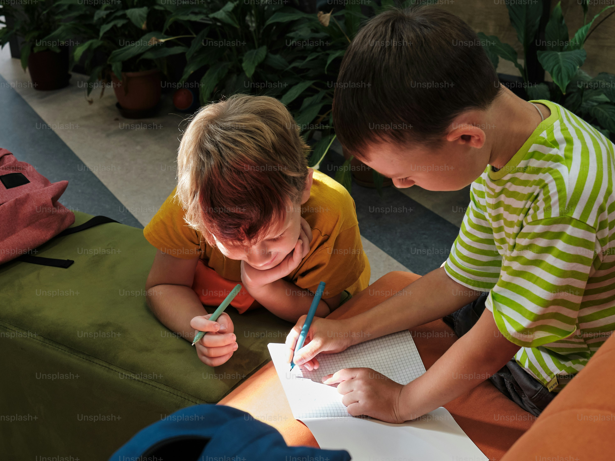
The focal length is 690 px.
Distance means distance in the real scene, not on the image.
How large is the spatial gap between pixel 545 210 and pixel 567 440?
0.38m

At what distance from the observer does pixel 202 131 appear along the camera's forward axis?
116 centimetres

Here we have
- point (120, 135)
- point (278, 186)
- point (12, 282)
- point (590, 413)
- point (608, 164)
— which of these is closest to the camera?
point (590, 413)

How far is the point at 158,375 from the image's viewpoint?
3.95 ft

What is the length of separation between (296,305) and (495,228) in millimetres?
426

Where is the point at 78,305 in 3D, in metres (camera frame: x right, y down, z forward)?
(-0.46, 0.15, 1.37)

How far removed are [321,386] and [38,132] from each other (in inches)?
120

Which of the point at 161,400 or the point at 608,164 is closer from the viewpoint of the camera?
the point at 608,164

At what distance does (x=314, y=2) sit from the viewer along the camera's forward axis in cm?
358

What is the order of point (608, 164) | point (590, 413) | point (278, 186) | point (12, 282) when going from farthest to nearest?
point (12, 282)
point (278, 186)
point (608, 164)
point (590, 413)

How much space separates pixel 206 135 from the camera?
1151 mm

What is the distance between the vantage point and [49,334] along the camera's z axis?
1.30 m

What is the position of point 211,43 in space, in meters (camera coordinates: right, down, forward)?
(-0.48, -0.94, 3.43)

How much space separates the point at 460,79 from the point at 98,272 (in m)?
0.92

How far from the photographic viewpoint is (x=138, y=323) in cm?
133

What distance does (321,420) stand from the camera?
108cm

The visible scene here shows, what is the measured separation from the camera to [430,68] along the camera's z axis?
941 mm

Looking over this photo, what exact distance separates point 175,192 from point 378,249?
4.80 feet

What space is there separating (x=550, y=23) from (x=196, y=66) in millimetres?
1560

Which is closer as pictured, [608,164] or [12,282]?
[608,164]

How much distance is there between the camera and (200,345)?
4.01ft

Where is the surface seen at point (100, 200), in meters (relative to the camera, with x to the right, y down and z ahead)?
(-0.91, -0.13, 3.01)

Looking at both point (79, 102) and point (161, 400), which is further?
point (79, 102)
